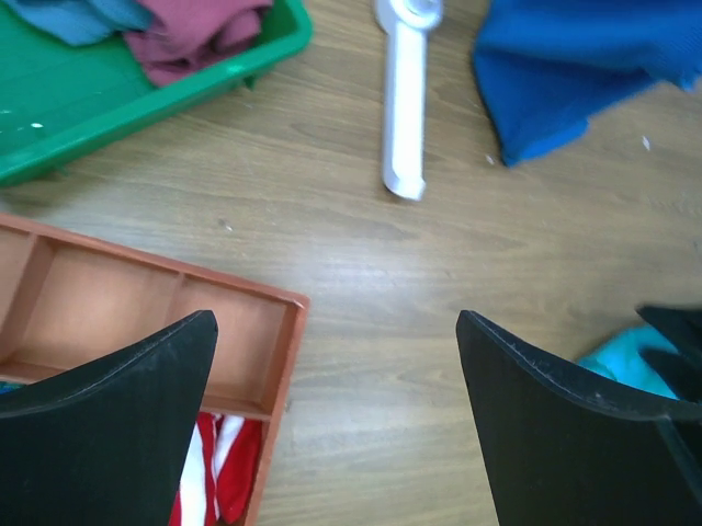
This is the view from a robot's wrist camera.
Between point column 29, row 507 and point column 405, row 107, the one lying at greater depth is point column 405, row 107.
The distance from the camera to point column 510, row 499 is 0.102 m.
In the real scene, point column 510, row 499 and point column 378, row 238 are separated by 0.299 m, point to point.
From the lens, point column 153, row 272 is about 0.310 m away.
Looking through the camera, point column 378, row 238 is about 0.390 m away.
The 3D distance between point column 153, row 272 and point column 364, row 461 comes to 0.233 m.
